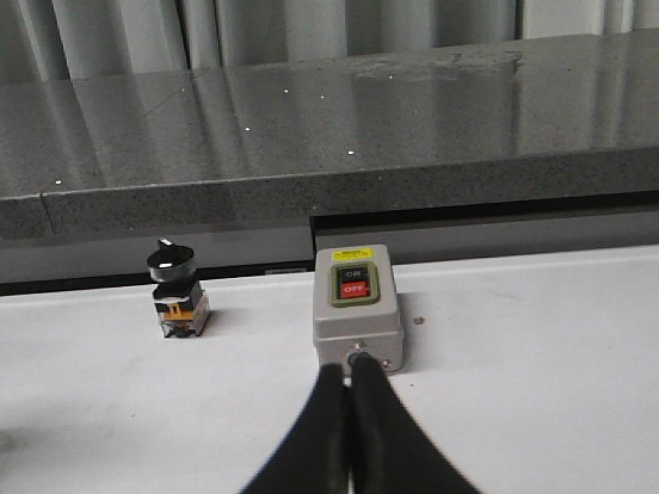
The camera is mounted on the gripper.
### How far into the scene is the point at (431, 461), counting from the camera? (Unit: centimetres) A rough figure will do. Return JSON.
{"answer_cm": 8}

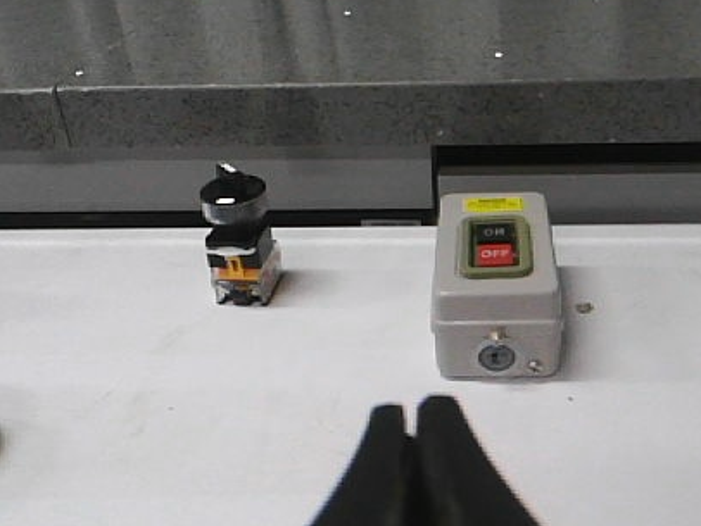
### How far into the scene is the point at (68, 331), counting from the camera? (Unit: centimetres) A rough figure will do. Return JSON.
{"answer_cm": 47}

